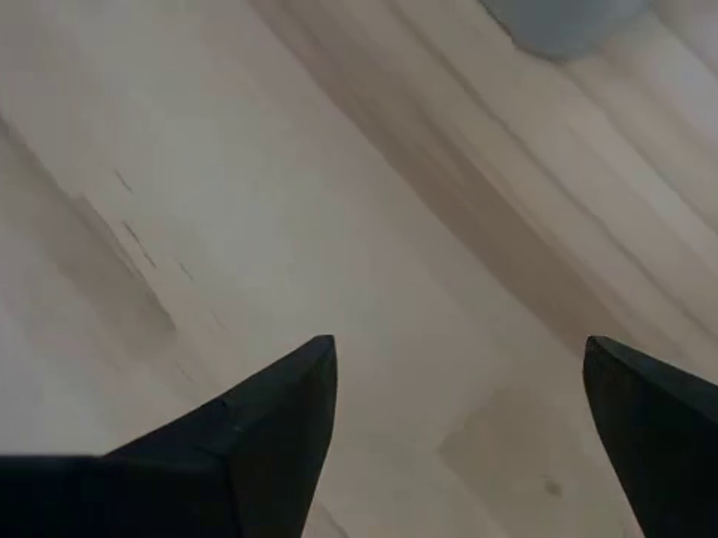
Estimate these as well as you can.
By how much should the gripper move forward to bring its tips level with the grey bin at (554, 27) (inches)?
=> 6.2 inches.
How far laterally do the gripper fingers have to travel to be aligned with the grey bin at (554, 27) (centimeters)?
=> Right 5.1 centimeters.
